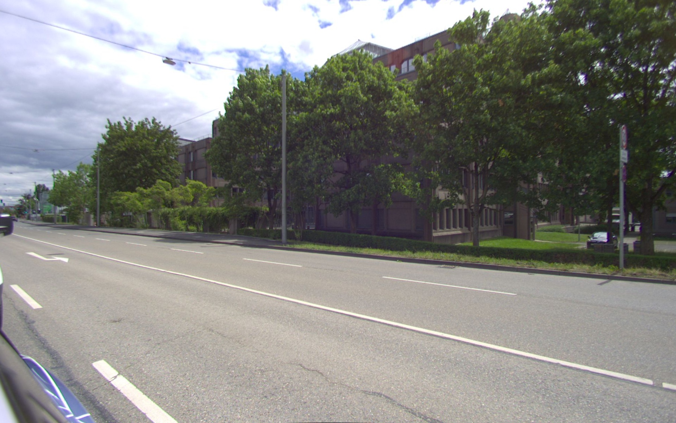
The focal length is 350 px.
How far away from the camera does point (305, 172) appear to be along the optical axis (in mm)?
19859

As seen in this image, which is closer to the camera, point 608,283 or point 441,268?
point 608,283

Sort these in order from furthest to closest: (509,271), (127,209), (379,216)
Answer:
1. (127,209)
2. (379,216)
3. (509,271)

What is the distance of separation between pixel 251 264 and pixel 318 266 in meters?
2.17

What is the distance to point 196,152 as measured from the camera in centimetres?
5657

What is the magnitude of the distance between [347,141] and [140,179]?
36462 millimetres

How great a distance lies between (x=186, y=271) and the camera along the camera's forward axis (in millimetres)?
9714

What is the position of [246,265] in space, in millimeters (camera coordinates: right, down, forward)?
(-2696, 1681, 11031)

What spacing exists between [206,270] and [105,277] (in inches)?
92.9

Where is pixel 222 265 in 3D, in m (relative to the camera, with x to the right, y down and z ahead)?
(-3.35, 1.64, 10.64)

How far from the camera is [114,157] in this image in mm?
44658

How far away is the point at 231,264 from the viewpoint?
1108 centimetres

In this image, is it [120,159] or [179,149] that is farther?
[179,149]

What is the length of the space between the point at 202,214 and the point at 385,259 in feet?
69.5

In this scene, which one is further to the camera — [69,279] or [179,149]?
[179,149]

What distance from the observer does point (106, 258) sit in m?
12.8

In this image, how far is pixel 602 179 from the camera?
45.7 feet

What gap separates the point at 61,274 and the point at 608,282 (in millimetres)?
13327

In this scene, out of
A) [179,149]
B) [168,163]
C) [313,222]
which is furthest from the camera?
[179,149]

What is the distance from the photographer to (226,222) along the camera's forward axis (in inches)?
1224

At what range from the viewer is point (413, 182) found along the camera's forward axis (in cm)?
2057

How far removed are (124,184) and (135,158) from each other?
6.81m

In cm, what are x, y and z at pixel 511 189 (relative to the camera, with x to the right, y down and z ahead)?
(893, -100, 1760)
